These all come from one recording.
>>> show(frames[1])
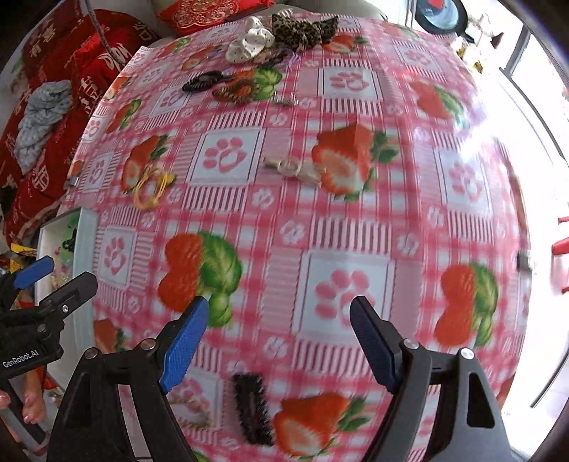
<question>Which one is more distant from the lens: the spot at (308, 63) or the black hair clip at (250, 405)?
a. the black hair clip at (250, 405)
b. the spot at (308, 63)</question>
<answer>b</answer>
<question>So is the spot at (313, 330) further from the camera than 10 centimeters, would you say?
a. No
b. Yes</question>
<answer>b</answer>
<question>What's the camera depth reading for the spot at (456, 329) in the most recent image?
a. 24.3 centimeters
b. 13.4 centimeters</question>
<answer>b</answer>
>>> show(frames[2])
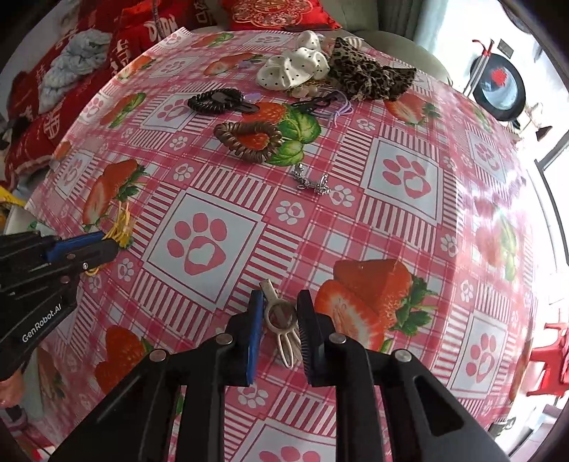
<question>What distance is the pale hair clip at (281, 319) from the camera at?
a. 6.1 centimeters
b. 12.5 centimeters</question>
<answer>b</answer>
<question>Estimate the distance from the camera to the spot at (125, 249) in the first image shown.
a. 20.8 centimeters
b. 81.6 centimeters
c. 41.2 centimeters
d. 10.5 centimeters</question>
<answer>a</answer>
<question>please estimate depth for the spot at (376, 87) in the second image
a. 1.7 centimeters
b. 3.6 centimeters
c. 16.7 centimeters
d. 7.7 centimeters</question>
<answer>c</answer>
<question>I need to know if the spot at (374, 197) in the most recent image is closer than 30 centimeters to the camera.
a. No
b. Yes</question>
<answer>b</answer>
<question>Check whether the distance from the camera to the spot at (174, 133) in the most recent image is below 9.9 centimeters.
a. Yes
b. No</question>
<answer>b</answer>
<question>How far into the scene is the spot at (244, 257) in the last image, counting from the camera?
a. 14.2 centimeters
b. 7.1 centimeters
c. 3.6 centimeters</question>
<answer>a</answer>
